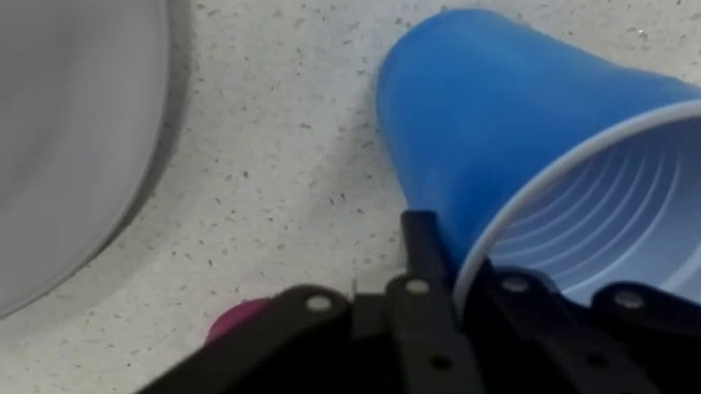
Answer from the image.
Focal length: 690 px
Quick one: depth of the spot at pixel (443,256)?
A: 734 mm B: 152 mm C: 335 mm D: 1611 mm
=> B
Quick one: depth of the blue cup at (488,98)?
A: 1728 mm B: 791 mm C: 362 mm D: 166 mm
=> D
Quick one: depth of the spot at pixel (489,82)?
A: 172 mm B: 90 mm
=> A
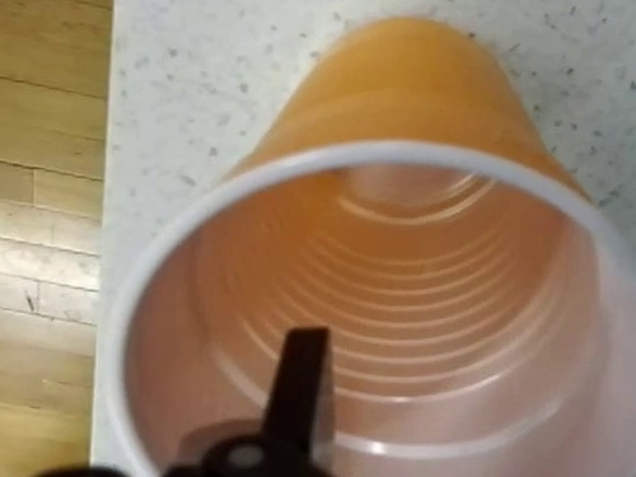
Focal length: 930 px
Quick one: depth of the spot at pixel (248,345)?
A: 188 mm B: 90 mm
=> A
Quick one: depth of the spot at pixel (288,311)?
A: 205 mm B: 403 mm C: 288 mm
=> A
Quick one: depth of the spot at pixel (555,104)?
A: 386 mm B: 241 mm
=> B
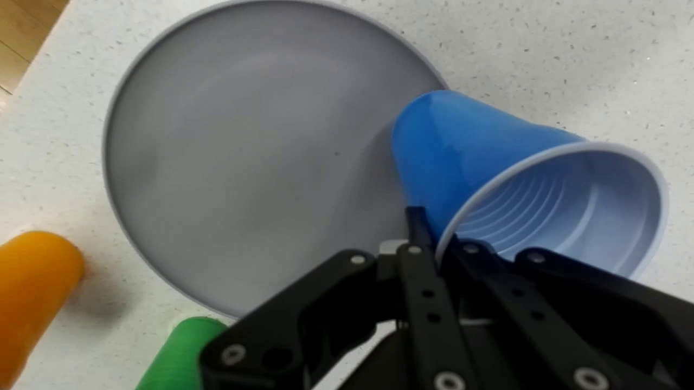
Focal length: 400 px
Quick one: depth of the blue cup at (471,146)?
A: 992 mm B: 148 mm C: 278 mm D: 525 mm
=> B
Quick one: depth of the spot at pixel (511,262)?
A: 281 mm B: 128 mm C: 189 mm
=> B
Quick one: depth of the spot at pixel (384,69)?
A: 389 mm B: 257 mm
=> B
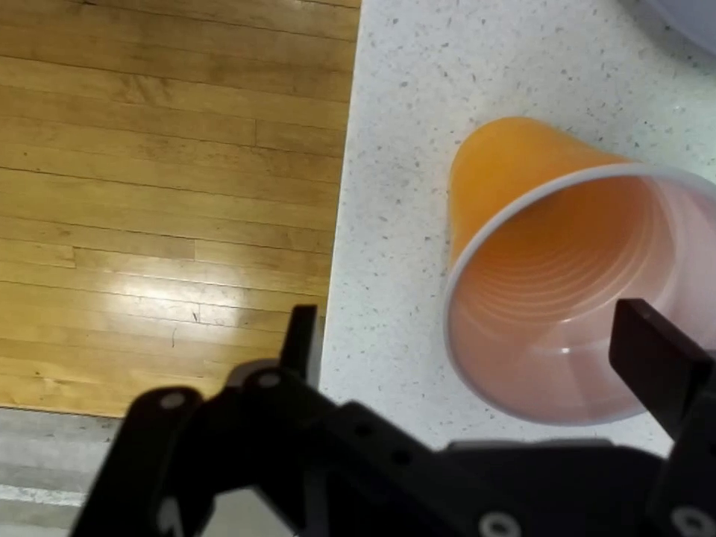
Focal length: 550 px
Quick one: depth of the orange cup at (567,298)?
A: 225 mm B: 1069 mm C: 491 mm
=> A
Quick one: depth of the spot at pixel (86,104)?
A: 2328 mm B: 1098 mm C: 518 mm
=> B
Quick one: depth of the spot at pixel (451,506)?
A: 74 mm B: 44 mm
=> A
